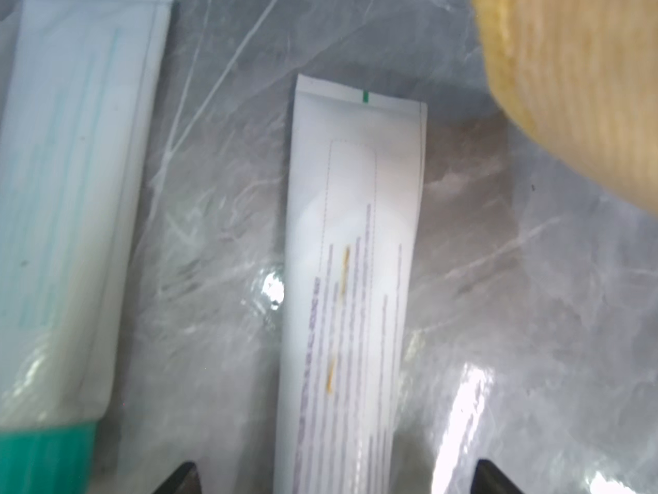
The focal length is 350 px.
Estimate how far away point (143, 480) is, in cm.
10.4
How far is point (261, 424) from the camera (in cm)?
11.0
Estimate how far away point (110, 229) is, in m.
0.099
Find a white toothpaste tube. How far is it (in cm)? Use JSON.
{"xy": [357, 134], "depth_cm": 11.9}
